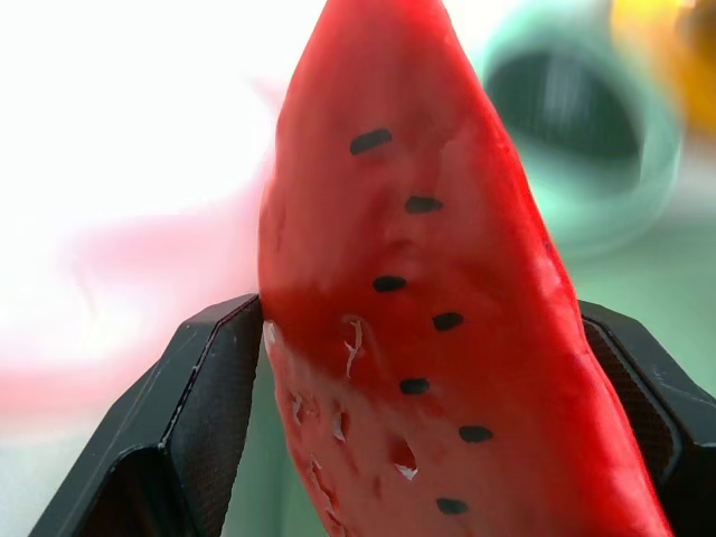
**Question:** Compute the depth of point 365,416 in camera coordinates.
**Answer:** 7.6 centimeters

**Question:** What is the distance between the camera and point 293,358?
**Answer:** 9.1 centimeters

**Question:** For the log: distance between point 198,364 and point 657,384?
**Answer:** 6.9 centimeters

